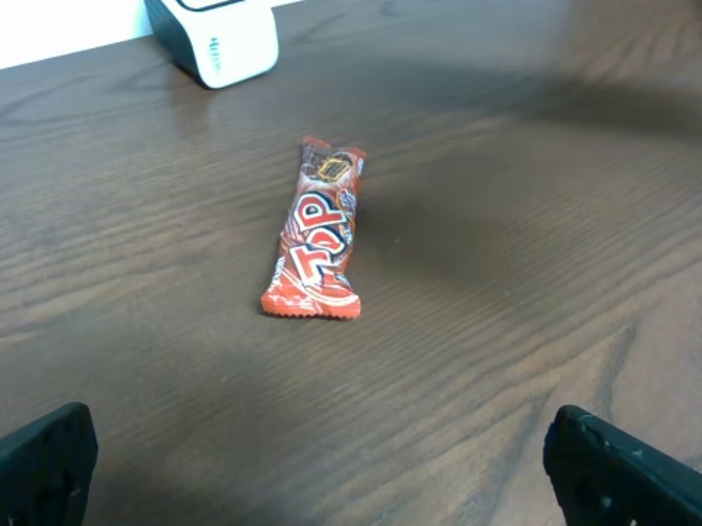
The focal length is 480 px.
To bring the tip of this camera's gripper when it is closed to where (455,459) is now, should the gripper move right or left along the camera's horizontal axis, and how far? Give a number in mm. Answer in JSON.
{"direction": "right", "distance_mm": 56}

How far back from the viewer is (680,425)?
0.25m

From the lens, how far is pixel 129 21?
495mm

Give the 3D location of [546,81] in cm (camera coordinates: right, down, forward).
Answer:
(19.7, -18.4, 49.3)

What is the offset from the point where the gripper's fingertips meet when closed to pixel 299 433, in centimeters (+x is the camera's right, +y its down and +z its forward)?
(-1.8, 4.8, 13.2)

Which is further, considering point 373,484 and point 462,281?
point 462,281

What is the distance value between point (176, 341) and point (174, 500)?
0.08m

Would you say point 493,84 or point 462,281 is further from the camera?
point 493,84

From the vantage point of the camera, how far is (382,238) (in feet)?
1.05

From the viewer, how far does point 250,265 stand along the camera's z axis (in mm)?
296

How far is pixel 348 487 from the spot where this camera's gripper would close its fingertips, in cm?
13.5

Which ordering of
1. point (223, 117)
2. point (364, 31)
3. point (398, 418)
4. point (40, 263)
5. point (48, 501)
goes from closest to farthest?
point (48, 501) < point (398, 418) < point (40, 263) < point (223, 117) < point (364, 31)

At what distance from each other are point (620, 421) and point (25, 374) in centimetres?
30.5

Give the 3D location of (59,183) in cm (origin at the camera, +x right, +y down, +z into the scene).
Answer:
(-21.6, -5.9, 33.5)

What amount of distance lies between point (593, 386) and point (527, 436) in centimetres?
5.1

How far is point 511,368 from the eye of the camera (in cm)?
26.2

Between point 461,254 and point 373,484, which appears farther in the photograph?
point 461,254

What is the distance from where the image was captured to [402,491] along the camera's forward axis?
0.21 m

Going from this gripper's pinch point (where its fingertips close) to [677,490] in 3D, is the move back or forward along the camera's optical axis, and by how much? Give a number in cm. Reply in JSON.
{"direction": "back", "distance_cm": 3.0}

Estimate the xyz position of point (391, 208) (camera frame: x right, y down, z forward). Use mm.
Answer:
(28, -39, 343)

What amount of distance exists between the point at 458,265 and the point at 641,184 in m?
0.18

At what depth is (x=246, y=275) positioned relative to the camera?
0.952 feet

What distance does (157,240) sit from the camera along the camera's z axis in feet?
1.00

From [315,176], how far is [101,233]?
15.0 centimetres

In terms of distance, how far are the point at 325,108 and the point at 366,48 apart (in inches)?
5.35

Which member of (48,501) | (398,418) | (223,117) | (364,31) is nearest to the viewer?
(48,501)

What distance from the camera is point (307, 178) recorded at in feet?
1.10
